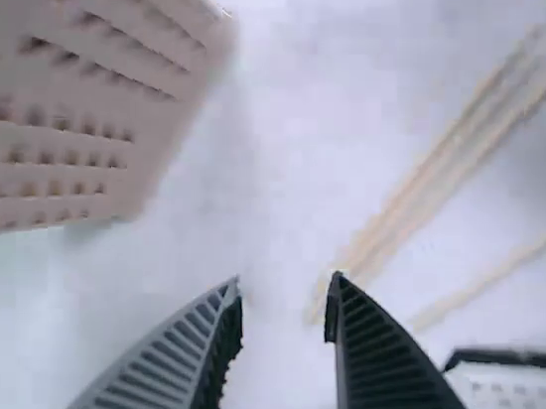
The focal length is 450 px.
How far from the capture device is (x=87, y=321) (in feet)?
1.004

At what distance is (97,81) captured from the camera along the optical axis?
19.0 centimetres

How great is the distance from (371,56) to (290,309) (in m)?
0.149

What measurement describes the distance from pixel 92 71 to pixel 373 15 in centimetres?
14.9

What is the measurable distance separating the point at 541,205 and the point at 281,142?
0.449 feet

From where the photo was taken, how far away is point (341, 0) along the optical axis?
25.1 centimetres

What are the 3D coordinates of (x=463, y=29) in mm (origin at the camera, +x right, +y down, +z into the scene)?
(96, -89, 231)

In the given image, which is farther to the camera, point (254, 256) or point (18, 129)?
point (254, 256)

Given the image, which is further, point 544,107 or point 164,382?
point 544,107

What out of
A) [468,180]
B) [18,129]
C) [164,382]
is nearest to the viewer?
[164,382]

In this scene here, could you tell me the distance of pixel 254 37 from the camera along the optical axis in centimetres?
26.5

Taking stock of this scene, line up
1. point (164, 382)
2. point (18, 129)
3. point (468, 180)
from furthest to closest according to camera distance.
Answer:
point (468, 180) > point (18, 129) > point (164, 382)

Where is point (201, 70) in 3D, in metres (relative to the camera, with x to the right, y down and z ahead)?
(-0.041, -0.076, 0.257)

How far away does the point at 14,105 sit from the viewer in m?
0.159

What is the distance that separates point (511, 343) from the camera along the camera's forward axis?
0.743 ft

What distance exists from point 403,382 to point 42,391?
1.052ft

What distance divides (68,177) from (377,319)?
16.4 centimetres

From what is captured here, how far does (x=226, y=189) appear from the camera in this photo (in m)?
0.270

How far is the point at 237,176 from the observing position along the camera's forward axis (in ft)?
0.879

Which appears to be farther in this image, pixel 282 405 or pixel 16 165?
pixel 282 405

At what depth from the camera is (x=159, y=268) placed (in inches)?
11.25

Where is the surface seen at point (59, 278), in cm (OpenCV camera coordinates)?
(-14.9, 5.2, 31.1)

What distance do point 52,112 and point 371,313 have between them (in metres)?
0.144
